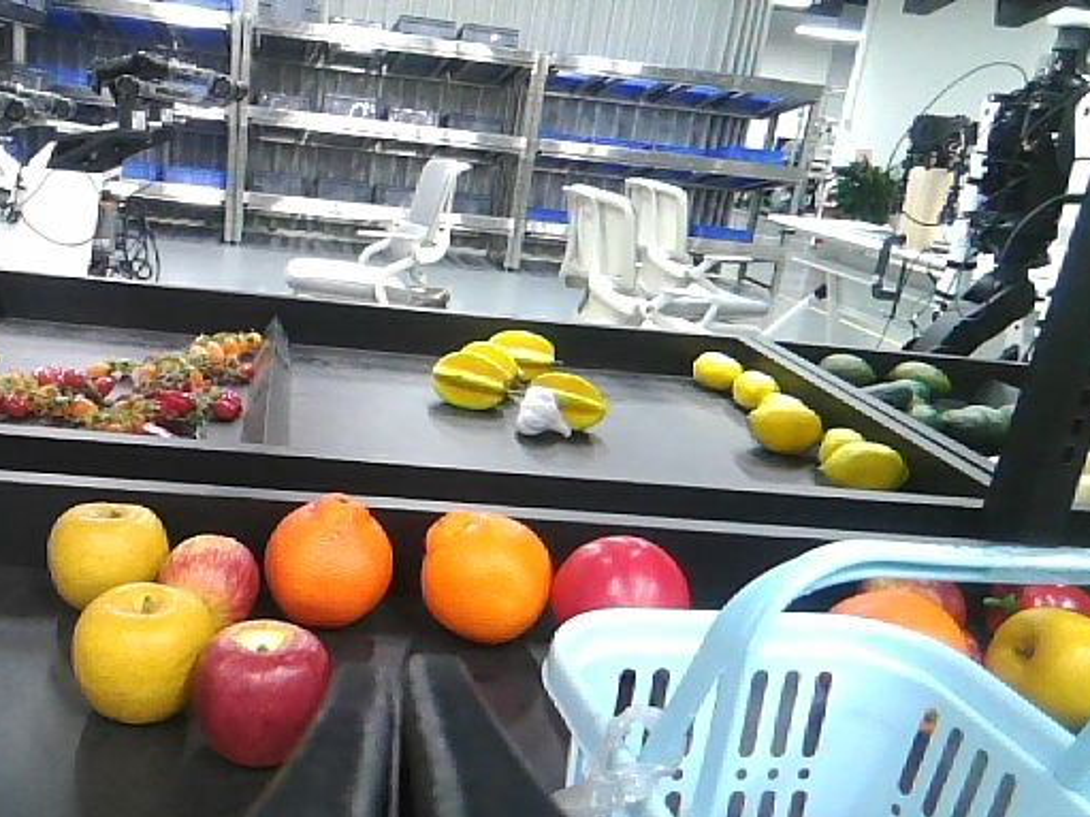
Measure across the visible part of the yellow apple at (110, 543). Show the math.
True size ~ 7.8 cm
Edges: (49, 568), (160, 524)
Apparent size = sqrt((160 - 49)**2 + (568 - 524)**2) = 119 px
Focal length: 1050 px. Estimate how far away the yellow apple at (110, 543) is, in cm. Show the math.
Depth = focal length * true size / apparent size = 1050 * 7.8 / 119 = 68.8 cm
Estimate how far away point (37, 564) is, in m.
0.80
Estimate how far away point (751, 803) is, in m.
0.50
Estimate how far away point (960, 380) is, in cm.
164.9
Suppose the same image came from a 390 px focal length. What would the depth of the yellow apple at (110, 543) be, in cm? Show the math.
Depth = focal length * true size / apparent size = 390 * 7.8 / 119 = 25.6 cm
